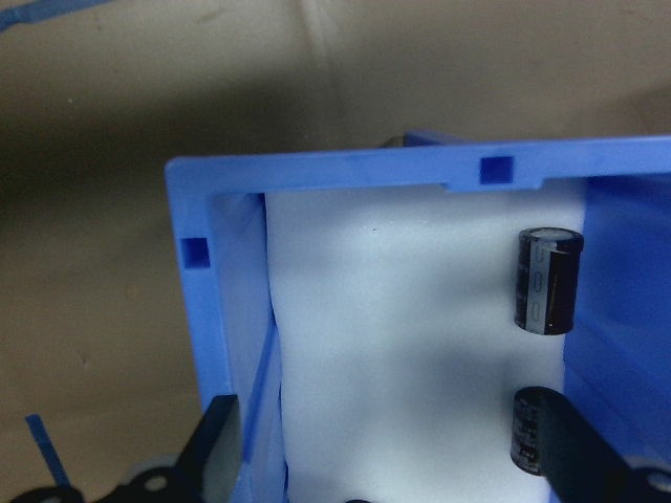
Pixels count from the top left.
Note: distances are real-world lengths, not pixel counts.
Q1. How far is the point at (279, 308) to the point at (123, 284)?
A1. 103 mm.

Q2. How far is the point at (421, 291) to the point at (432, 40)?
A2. 140 mm.

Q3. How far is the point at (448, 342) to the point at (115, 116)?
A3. 231 mm.

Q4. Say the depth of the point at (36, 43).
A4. 264 mm.

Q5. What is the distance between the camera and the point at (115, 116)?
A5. 275 mm.

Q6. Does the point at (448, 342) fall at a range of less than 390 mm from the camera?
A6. Yes.

